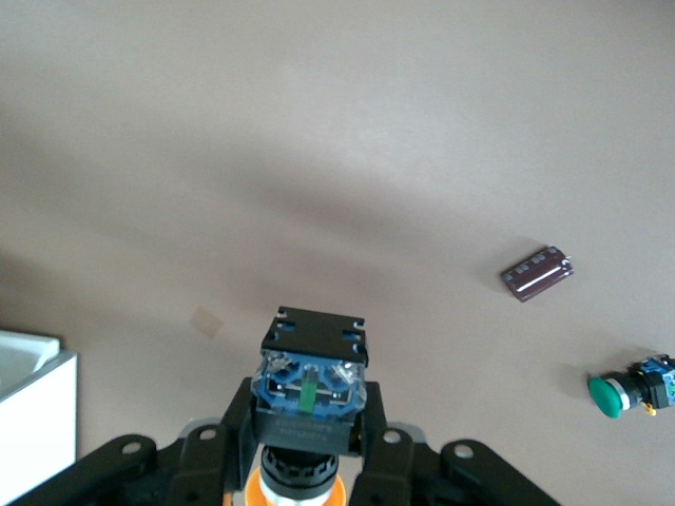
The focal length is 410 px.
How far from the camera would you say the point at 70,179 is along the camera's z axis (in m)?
0.385

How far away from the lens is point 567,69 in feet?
1.104

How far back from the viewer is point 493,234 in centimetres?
37.1

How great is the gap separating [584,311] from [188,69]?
1.393ft

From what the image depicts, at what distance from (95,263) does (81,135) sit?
4.80 inches

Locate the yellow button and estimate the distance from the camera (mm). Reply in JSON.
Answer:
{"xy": [311, 395], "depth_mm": 129}

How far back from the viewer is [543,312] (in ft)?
1.263

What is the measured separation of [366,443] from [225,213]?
302mm

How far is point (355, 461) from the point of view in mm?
436

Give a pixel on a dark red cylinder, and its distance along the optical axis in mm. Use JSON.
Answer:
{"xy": [538, 273], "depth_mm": 354}

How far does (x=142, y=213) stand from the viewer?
1.272 ft

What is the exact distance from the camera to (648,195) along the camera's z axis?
1.165 feet

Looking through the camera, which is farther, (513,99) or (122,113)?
(122,113)

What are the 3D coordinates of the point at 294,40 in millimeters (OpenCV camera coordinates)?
(-39, -182, 345)

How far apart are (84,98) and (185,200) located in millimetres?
126

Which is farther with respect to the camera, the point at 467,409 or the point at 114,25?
the point at 467,409

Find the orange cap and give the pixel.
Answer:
(253, 494)

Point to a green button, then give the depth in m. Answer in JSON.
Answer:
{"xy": [623, 391], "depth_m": 0.372}

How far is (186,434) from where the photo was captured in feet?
0.400

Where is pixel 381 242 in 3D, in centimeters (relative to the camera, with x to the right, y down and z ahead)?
(3.8, -1.1, 38.0)
